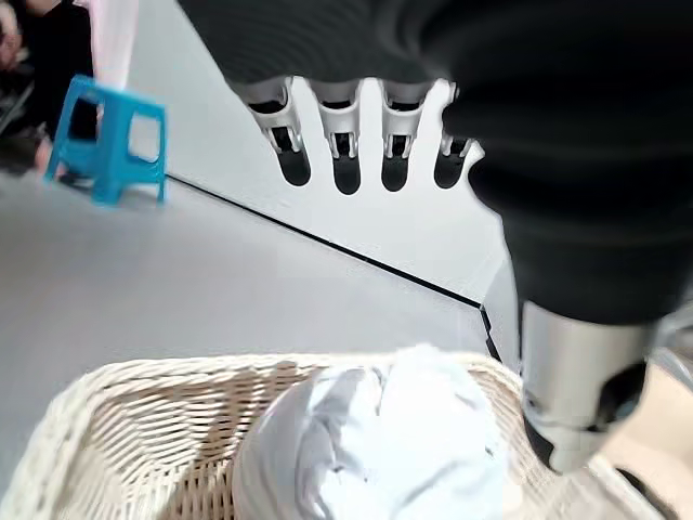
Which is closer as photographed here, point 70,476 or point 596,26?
point 596,26

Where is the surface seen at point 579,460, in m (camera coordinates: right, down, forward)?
(0.063, 0.051, 0.095)

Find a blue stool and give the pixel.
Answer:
(109, 146)

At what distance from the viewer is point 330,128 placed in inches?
6.20

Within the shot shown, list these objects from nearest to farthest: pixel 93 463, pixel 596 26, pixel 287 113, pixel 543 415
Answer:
pixel 596 26, pixel 543 415, pixel 287 113, pixel 93 463

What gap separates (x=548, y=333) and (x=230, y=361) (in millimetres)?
212

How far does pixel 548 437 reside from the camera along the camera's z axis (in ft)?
0.304

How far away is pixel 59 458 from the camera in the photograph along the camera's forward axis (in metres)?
0.162

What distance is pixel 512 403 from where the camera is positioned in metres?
0.327

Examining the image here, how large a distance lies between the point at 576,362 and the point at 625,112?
2.05 inches

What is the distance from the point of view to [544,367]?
3.18 inches

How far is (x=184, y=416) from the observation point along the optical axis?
0.225 meters

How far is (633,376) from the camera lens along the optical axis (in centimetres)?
7.3

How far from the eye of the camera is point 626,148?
4.6 cm

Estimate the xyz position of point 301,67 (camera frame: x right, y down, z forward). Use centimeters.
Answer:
(-1.1, -4.6, 7.3)

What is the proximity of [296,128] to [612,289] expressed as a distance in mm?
130

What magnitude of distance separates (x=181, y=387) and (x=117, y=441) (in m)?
0.044

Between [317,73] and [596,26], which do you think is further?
[317,73]
